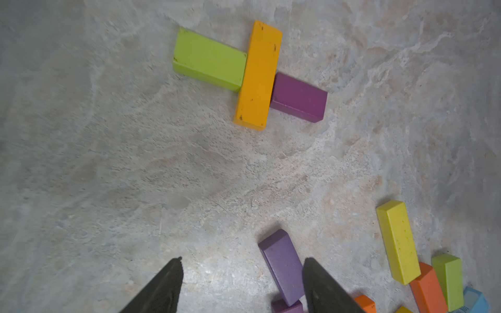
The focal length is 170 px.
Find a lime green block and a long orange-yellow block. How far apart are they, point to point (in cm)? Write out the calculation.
Lime green block: pixel (208, 62), depth ≈ 14.9 cm
Long orange-yellow block: pixel (258, 75), depth ≈ 16.0 cm
Gap across the image ≈ 4.4 cm
Depth gap = 16.0 − 14.9 = 1.1 cm
Distance = √(gap across the image² + depth gap²) = √(4.4² + 1.1²) = 4.5 cm
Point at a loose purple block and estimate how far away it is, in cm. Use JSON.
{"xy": [282, 265], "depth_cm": 16.2}
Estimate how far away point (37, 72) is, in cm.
13.0
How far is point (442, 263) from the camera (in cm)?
22.3
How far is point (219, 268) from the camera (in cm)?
16.1
